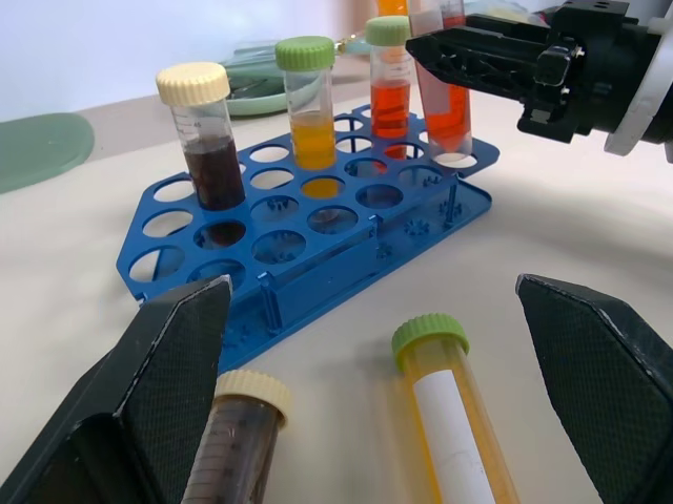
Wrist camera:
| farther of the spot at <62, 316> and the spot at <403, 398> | the spot at <62, 316> |
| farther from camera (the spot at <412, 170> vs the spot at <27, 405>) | the spot at <412, 170> |
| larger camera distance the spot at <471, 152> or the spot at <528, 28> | the spot at <471, 152> |
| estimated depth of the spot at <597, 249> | 0.256 meters |
